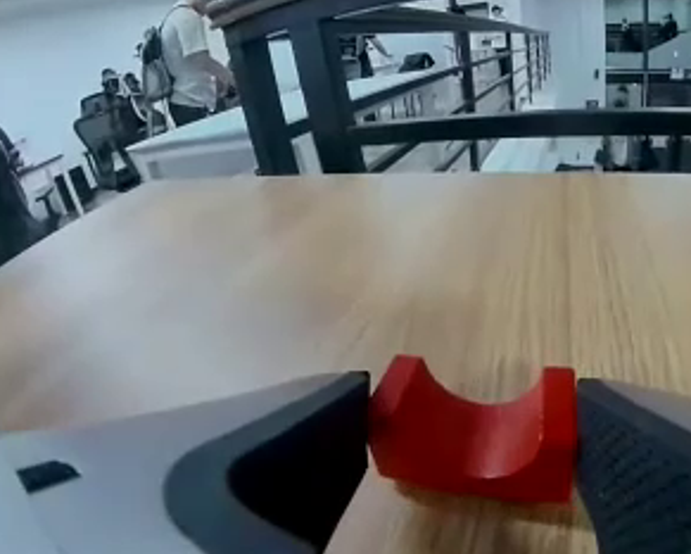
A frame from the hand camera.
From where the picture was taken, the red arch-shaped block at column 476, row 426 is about 10.5cm away.
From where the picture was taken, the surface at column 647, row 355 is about 12.0cm away.
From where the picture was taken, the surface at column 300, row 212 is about 36.0cm away.
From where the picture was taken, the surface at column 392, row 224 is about 28.7cm away.
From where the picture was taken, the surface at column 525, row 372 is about 14.1cm away.
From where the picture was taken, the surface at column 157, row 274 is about 32.6cm away.
